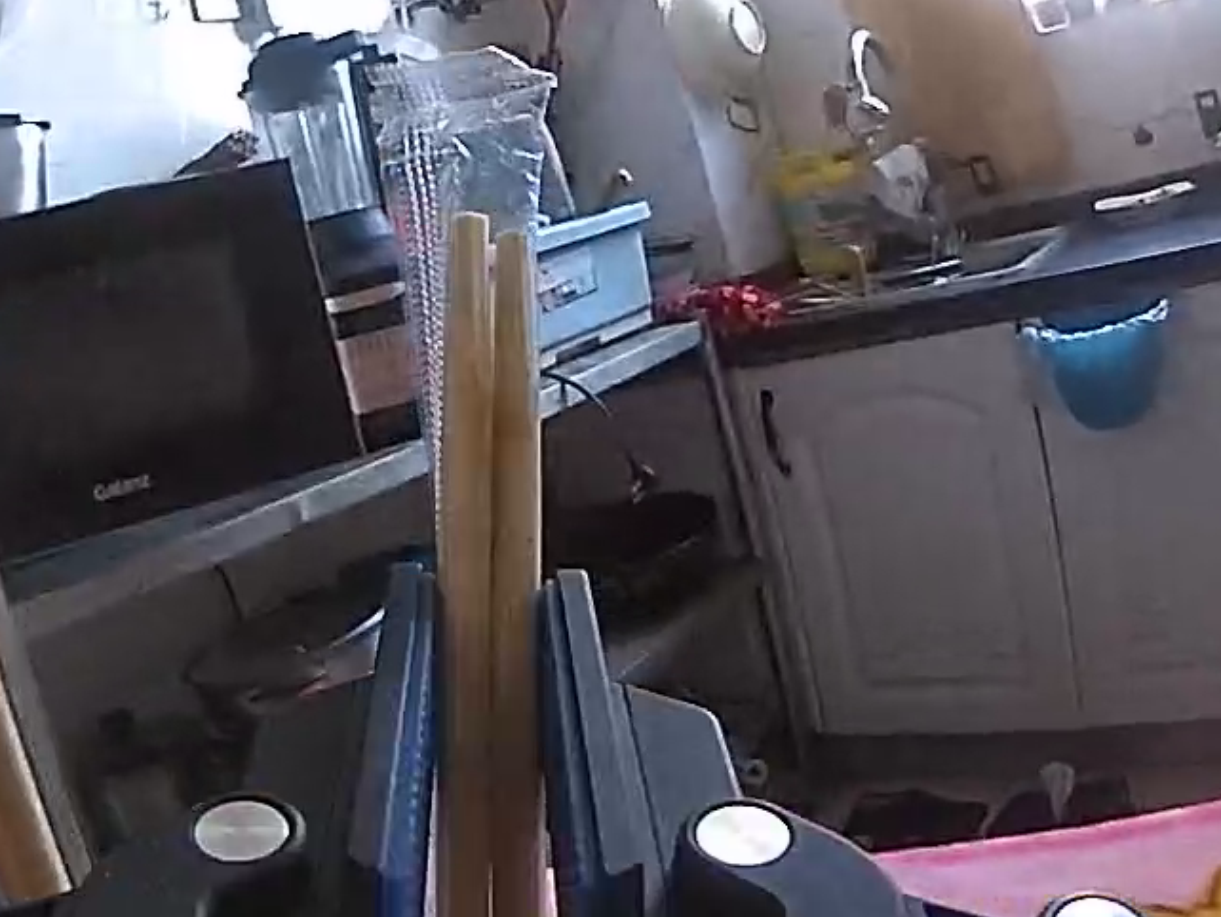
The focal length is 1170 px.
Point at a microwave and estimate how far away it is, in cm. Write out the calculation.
Pixel: (141, 333)
Edges: (53, 208), (139, 522)
Size in the image = √((139 − 53)² + (522 − 208)²) = 326 px
Real size ≈ 25.4 cm
Distance = focal length × real size / size in the image = 1170 × 25.4 / 326 = 91.2 cm
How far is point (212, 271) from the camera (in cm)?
92.5
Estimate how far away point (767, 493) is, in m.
1.647
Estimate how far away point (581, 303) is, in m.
1.519
